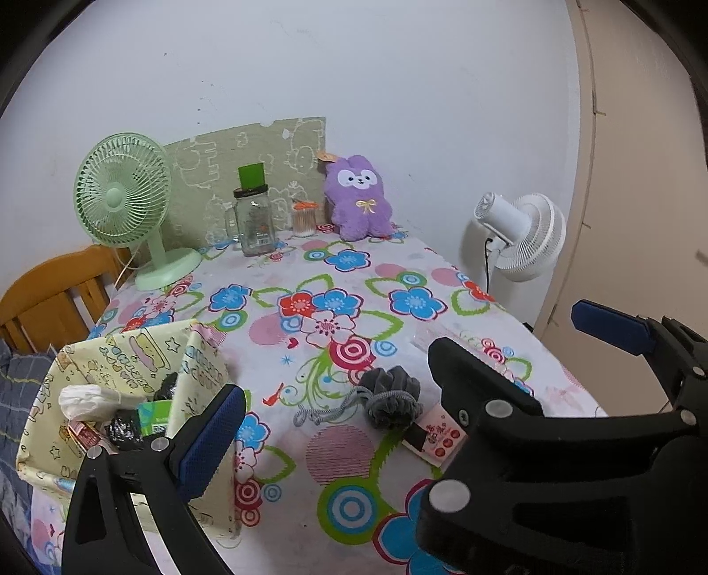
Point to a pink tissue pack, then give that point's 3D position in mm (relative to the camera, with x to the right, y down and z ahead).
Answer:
(438,438), at (69, 108, 203)

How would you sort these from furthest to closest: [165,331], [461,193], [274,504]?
[461,193] → [165,331] → [274,504]

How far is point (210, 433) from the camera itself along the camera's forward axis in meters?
0.078

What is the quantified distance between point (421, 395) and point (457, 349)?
176mm

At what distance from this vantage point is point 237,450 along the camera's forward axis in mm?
201

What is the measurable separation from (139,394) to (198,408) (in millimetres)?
136

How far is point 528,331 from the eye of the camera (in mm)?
317

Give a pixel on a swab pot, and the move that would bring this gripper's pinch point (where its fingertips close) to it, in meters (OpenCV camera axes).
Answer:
(304, 221), offset (-0.116, -0.232, 0.454)

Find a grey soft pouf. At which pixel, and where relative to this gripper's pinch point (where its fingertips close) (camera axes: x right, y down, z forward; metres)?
(389, 398), offset (0.027, 0.036, 0.077)

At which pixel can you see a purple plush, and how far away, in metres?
(358, 199), 0.548 metres

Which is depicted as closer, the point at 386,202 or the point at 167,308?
the point at 167,308

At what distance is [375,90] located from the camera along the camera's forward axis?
0.512 m

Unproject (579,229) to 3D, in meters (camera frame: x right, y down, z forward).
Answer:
(0.961, -0.345, 0.839)

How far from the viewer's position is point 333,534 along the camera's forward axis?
145 mm

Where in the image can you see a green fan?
(124, 195)

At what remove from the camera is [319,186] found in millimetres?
627

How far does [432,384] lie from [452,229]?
2.249 ft

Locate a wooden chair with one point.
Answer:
(48, 292)

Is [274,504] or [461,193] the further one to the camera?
[461,193]

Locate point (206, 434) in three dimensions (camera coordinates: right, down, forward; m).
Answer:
(-0.051, 0.043, 0.076)

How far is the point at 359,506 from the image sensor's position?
0.165 m

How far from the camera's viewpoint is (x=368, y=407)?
0.703 ft

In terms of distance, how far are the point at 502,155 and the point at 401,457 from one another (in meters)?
0.923
